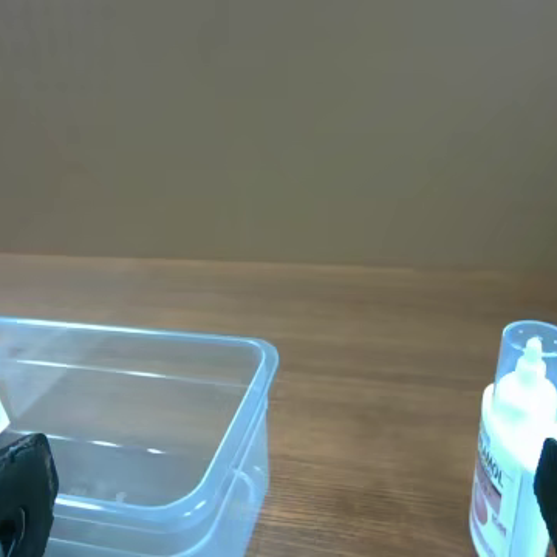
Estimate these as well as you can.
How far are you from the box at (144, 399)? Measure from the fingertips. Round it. About 0.27 m
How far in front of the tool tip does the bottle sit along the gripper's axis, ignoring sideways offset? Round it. About 0.11 m
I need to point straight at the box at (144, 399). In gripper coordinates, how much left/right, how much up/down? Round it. 0.11 m to the left and 0.14 m down
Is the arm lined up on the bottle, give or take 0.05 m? No
